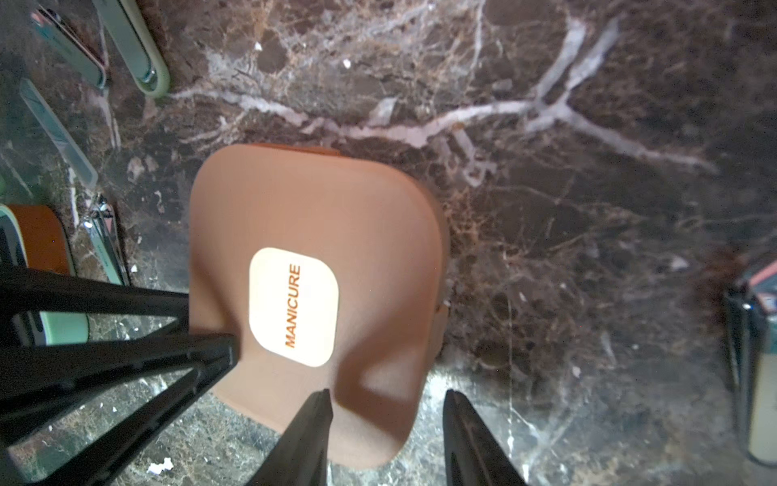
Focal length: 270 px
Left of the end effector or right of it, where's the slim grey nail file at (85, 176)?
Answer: left
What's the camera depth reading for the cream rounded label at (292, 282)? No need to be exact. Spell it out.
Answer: one hundred one millimetres
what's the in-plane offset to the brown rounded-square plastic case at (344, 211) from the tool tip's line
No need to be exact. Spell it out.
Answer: fourteen millimetres to the left / fifty-eight millimetres up
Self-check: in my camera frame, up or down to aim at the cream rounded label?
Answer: up
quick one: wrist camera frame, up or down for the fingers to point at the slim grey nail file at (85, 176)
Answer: up
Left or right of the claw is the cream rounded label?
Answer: left
